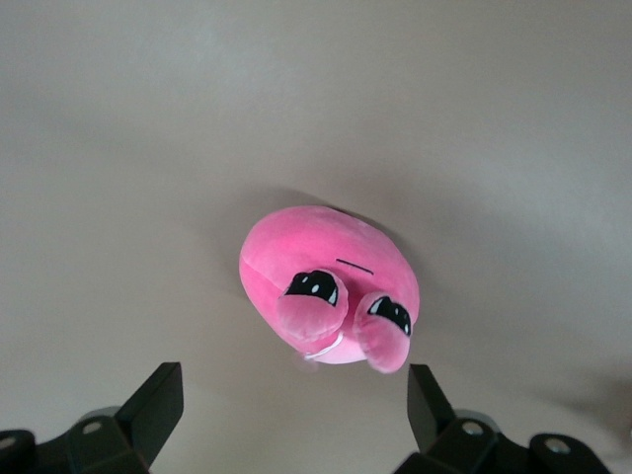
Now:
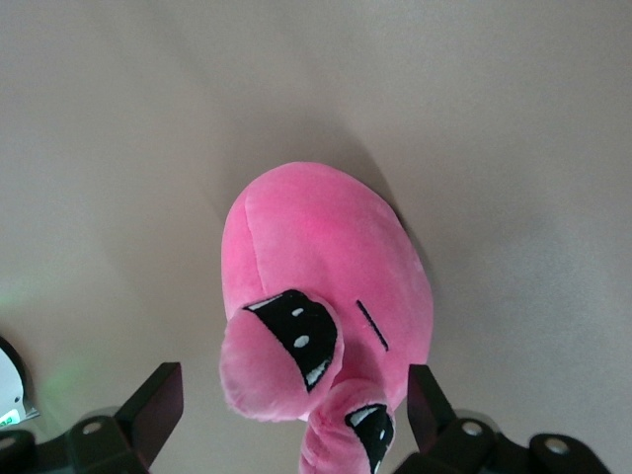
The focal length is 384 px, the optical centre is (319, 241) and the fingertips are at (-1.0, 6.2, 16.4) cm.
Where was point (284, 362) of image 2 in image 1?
[311, 300]
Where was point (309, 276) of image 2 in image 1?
[302, 265]
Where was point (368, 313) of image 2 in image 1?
[347, 261]
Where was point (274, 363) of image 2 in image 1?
[307, 304]
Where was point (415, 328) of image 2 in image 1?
[382, 254]
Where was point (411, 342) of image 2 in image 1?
[385, 262]
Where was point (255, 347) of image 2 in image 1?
[294, 305]
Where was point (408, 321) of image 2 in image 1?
[374, 252]
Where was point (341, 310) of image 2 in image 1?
[329, 268]
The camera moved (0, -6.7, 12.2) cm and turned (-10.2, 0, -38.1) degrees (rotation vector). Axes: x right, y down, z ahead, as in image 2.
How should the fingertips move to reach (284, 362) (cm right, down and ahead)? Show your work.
In image 1: (311, 300)
Lens distortion: small
Without the rotation = (311, 300) rotated by (10.2, 0, 38.1) degrees = (299, 219)
Shift in y = 219 - 362 = -143 px
Pixels from centre = 219 - 241 = -22 px
Depth = (focal length * move down - pixels from centre * move ahead) / shift = (384 * (-6.7) - (-22) * 12.2) / (-143) = (-2572.8 - (-268.4)) / (-143) = -2304.4 / (-143) = 16.1 cm
Right of the camera = (x - centre x) * depth / focal length = (284 - 319) * 16.1 / 384 = -1.5 cm
Down from the camera = (y - centre y) * depth / focal length = (362 - 241) * 16.1 / 384 = 5.1 cm
Offset = (right, down, depth) - fingertips = (-1.5, 5.1, 16.1) - (-1.0, 6.2, 16.4) = (-0.5, -1.1, -0.3) cm
Between the fingers? maybe
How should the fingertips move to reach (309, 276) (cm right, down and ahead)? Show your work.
In image 1: (302, 265)
Lens distortion: small
Without the rotation = (302, 265) rotated by (10.2, 0, 38.1) degrees = (313, 186)
Shift in y = 186 - 276 = -90 px
Pixels from centre = 186 - 241 = -55 px
Depth = (focal length * move down - pixels from centre * move ahead) / shift = (384 * (-6.7) - (-55) * 12.2) / (-90) = (-2572.8 - (-671)) / (-90) = -1901.8 / (-90) = 21.1 cm
Right of the camera = (x - centre x) * depth / focal length = (309 - 319) * 21.1 / 384 = -0.5 cm
Down from the camera = (y - centre y) * depth / focal length = (276 - 241) * 21.1 / 384 = 1.9 cm
Offset = (right, down, depth) - fingertips = (-0.5, 1.9, 21.1) - (-1.0, 6.2, 16.4) = (0.5, -4.3, 4.7) cm
Between the fingers? no
